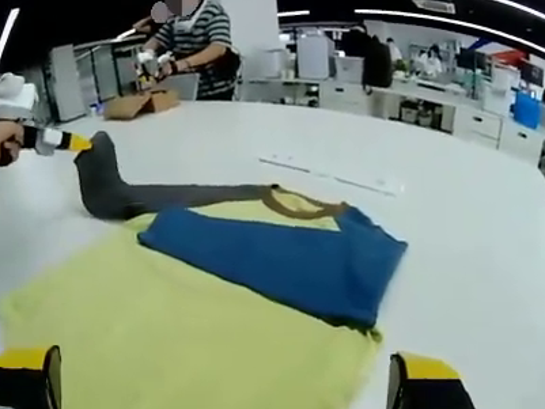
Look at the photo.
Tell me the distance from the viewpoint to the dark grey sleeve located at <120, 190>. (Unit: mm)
444 millimeters

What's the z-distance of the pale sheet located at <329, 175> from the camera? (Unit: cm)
52.8 centimeters

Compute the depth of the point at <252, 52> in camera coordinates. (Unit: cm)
289.8 centimeters

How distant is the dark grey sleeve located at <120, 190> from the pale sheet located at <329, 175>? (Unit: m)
0.376 meters

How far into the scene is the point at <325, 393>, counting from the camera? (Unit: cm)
17.4 centimeters

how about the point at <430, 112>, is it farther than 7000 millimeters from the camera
no

